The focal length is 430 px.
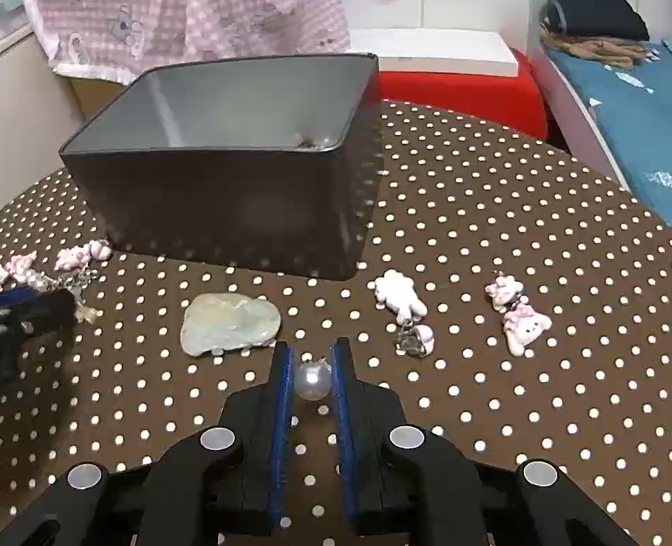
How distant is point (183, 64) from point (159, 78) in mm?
21

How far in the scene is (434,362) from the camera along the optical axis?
163mm

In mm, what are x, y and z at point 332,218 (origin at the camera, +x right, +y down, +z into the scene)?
(-1, -21, 166)

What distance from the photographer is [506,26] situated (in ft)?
4.054

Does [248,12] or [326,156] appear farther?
[248,12]

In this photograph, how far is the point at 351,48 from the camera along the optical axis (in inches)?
47.09

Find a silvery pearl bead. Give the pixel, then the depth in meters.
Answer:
(315, 380), 0.125 meters

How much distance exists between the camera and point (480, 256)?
19.6 centimetres

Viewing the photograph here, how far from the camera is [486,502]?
2.66 inches

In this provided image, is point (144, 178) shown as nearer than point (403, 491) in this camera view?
No

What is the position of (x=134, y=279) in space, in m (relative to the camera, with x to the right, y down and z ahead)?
(-0.105, 0.004, 0.207)

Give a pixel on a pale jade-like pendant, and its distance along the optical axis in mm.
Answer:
(230, 324), 172 mm

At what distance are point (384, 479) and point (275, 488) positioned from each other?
2.0cm

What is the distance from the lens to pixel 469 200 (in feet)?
0.726

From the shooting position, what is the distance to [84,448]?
14.6cm

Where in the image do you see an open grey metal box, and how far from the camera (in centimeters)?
(234, 183), 16.3 centimeters

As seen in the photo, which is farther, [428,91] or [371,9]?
[371,9]

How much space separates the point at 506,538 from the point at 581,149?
42.07 inches

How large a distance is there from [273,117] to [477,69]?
108.7 centimetres

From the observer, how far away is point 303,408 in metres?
0.155
